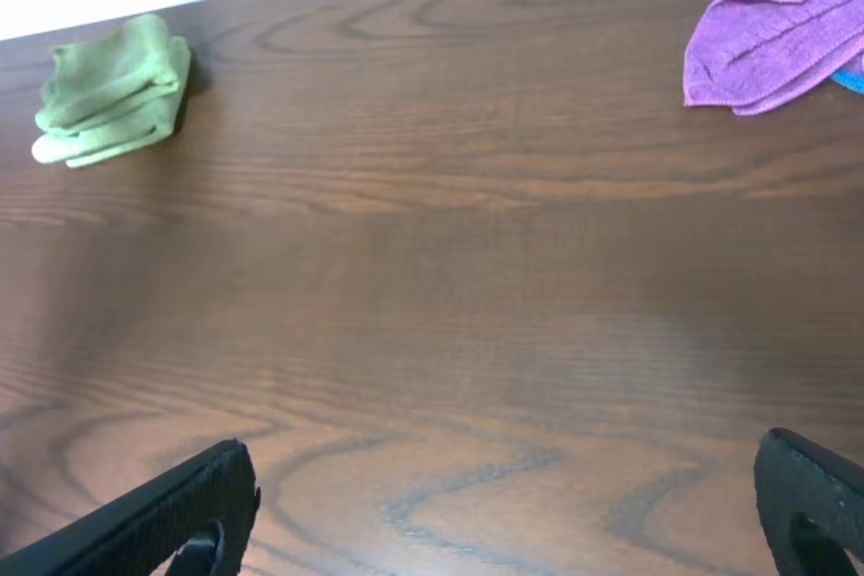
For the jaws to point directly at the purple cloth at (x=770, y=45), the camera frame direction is up.
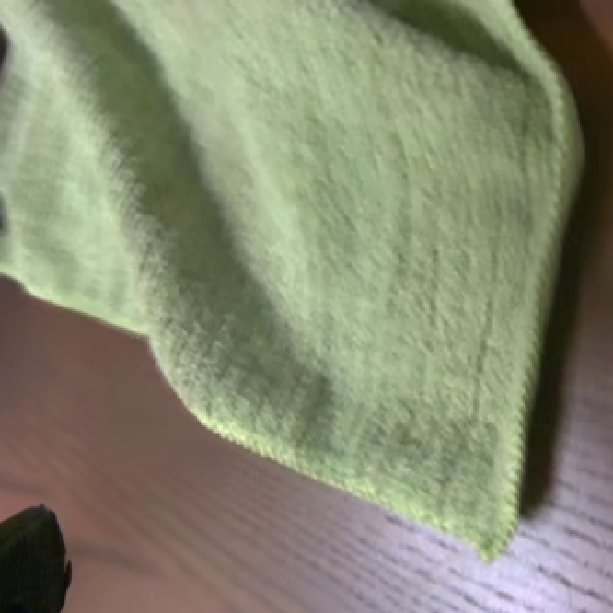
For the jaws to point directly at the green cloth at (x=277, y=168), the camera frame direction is up.
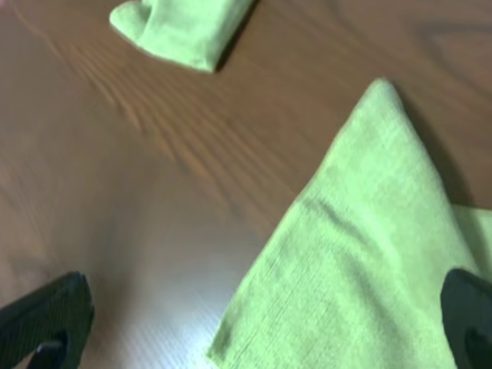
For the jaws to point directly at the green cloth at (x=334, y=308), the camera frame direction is down.
